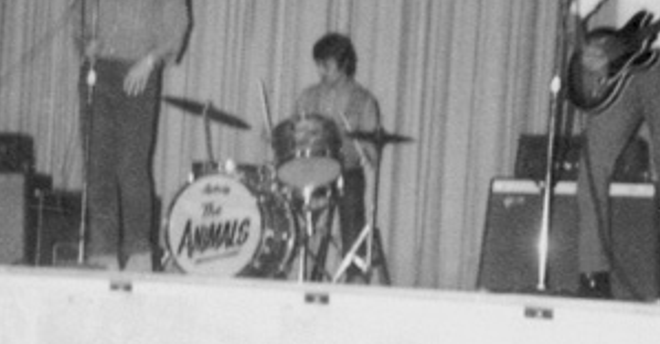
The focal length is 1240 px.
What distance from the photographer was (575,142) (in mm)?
6001

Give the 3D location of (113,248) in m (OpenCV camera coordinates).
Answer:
(-0.90, 0.32, 5.09)

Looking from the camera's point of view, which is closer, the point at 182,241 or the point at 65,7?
the point at 182,241

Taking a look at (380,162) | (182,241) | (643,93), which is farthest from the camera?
(380,162)

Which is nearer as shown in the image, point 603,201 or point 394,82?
point 603,201

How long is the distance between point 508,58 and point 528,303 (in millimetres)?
3570

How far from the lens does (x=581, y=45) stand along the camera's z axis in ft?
14.8

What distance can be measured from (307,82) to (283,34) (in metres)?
0.30

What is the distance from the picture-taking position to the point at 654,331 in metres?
2.94

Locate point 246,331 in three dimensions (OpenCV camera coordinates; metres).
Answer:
(-0.21, 0.41, 3.17)

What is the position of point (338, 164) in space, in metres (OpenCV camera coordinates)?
(0.04, -0.03, 5.36)

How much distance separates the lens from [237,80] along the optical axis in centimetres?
676

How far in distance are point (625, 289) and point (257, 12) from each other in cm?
273

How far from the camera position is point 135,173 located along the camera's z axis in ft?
16.4

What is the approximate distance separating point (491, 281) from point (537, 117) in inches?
43.4

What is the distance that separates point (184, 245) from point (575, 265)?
1704mm

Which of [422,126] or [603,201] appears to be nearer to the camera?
[603,201]

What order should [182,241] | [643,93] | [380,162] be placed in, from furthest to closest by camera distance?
[380,162] → [182,241] → [643,93]

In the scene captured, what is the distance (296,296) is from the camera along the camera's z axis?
124 inches

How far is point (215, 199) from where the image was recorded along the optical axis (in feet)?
17.5

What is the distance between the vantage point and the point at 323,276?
19.1 feet

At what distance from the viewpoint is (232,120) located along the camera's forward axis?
18.8 ft

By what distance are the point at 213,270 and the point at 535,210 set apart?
1479mm
